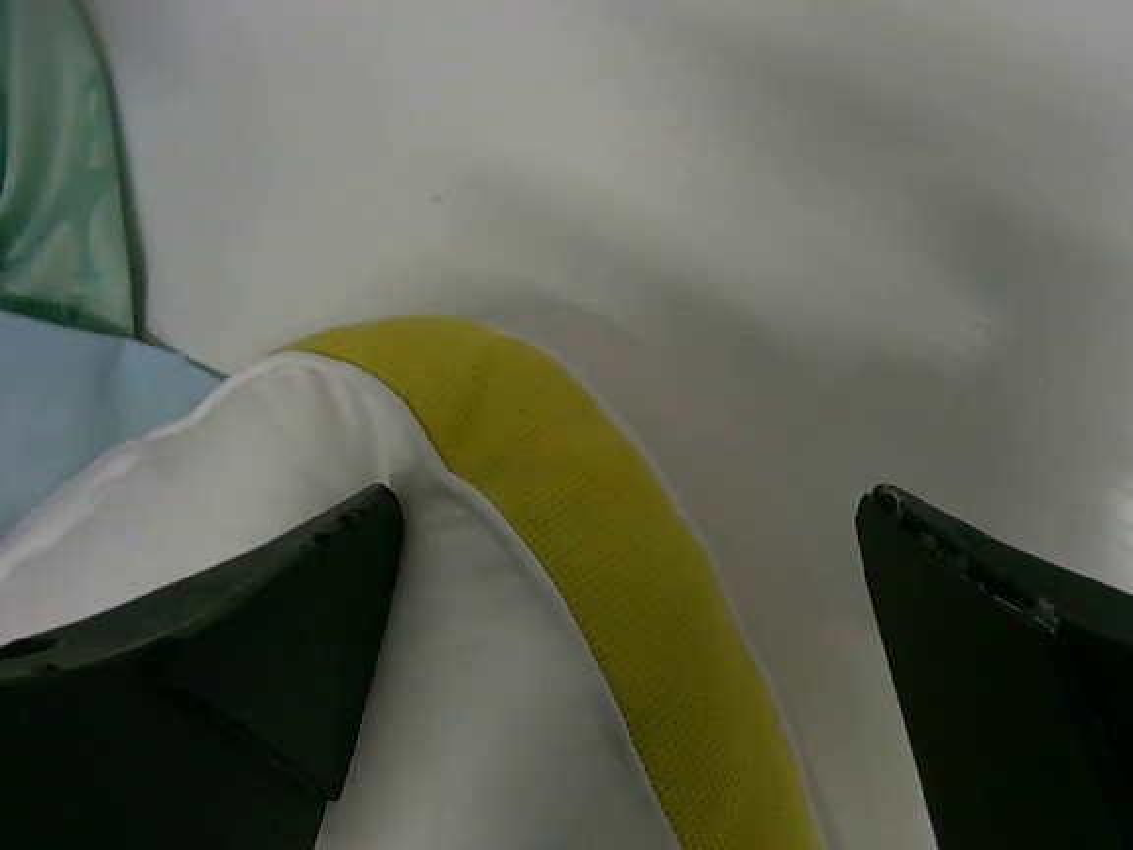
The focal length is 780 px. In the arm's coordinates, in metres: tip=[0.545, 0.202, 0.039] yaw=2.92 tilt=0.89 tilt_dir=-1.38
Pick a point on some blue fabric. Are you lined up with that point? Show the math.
Blue fabric: at (81, 392)
Going straight down, the gripper lands at: (712, 468)
Offset right in the picture ≈ -0.229 m
Offset up in the picture ≈ 0.015 m
Picture right, in the arm's axes = (cos(yaw), sin(yaw)) = (cos(2.92), sin(2.92)) = (-0.976, 0.220)
Picture up, in the arm's axes = (-sin(yaw), cos(yaw)) = (-0.220, -0.976)
Move = offset right × picture right + offset up × picture up = -0.229 × (-0.976, 0.220) + 0.015 × (-0.220, -0.976) = (0.220, -0.065) m
Target = tip + move = (0.545, 0.202) + (0.220, -0.065) = (0.765, 0.137) m
Distance to move = √(0.220² + (-0.065)²) = 0.229 m
Lined up (within 0.02 m)? 0.229 ≥ 0.02, so no
